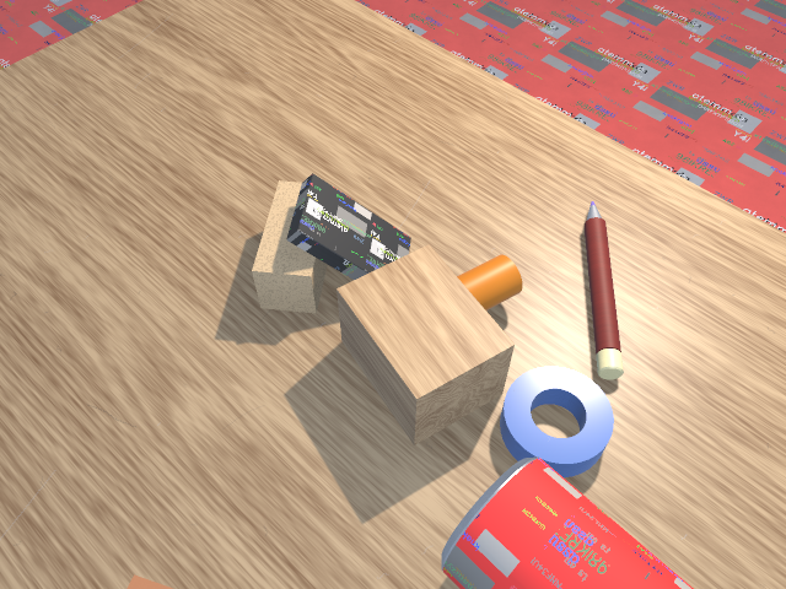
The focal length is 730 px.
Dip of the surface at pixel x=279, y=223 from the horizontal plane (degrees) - 0 degrees
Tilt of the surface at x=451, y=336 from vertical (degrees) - 90 degrees
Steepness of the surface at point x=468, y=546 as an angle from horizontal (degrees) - 49 degrees
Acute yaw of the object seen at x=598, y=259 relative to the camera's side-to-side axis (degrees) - 85 degrees
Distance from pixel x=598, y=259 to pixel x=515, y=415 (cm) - 13.8 centimeters
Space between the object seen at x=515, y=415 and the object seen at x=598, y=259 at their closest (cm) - 1.5 centimeters
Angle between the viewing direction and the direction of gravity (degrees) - 37 degrees
